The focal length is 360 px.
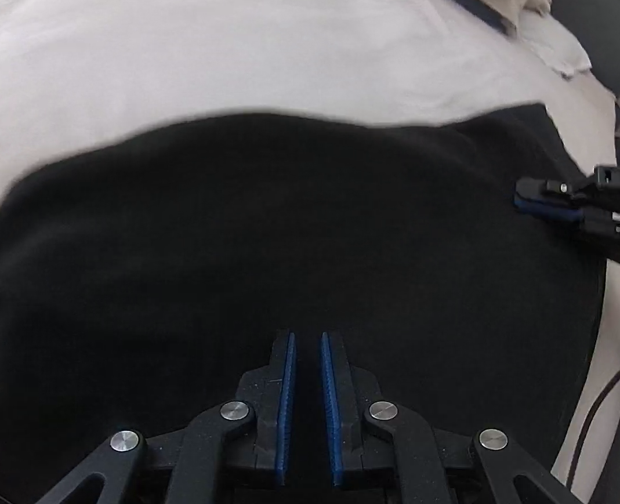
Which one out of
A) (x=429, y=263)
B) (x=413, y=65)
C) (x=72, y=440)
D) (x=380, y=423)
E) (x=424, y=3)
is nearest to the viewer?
(x=380, y=423)

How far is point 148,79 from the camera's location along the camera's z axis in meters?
0.19

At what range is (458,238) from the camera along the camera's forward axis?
190mm

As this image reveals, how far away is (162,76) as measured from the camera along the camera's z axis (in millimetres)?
193

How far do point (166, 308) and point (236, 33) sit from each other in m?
0.23

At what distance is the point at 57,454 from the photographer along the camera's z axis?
0.295 ft

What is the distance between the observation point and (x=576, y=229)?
0.21 m

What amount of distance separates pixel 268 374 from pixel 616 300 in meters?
0.40

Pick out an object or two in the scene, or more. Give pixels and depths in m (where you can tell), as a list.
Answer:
- white bed sheet (143,50): 0.203 m
- dark headboard (608,10)

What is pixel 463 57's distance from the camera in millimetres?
417

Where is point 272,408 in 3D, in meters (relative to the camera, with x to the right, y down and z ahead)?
(-0.009, 0.039, 0.083)

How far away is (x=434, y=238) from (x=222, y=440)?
15.2cm

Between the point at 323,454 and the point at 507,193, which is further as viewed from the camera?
the point at 507,193

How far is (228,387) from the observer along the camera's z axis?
119 mm

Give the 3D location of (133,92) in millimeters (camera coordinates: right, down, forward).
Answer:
(-106, -96, 180)

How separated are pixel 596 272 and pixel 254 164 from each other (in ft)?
0.89

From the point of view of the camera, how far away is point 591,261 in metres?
0.22

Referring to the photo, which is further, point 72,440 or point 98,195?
point 98,195
